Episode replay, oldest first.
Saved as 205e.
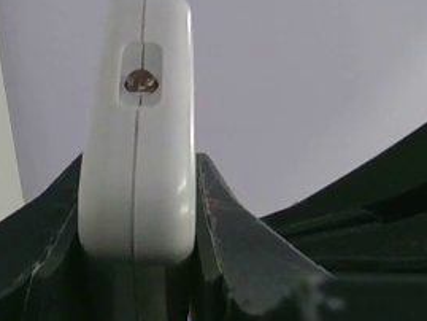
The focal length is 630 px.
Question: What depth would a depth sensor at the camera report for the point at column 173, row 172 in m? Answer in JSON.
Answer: {"result_m": 0.09}

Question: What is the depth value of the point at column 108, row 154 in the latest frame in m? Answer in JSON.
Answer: {"result_m": 0.09}

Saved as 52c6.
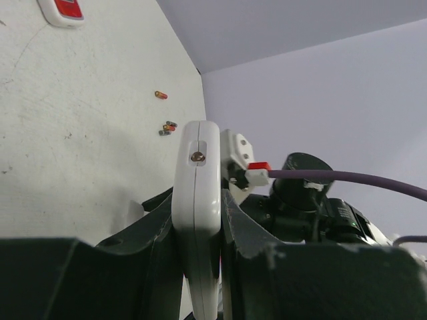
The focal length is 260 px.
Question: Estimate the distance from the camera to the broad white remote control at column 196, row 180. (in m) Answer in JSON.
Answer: {"result_m": 0.09}

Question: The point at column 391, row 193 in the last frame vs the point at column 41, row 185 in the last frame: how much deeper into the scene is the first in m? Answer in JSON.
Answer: {"result_m": 0.53}

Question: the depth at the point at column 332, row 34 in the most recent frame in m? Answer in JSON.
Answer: {"result_m": 0.87}

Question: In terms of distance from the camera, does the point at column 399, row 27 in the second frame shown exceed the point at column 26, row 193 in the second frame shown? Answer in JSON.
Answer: {"result": true}

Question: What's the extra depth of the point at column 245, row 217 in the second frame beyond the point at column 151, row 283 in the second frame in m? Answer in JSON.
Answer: {"result_m": 0.03}

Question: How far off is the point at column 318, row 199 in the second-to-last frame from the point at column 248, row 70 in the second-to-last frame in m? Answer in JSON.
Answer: {"result_m": 0.70}

